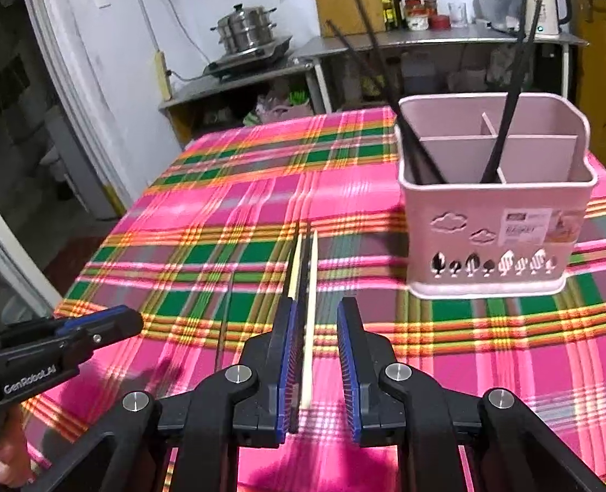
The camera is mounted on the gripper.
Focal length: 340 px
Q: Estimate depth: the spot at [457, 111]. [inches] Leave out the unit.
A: 9.7
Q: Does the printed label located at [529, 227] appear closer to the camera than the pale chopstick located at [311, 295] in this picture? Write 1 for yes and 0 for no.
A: 1
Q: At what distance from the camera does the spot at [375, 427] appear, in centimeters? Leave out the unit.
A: 6.7
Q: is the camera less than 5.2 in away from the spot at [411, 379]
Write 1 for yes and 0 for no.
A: 1
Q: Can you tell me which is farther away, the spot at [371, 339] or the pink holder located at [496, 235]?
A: pink holder located at [496, 235]
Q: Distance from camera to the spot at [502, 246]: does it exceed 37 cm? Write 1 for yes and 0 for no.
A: 0
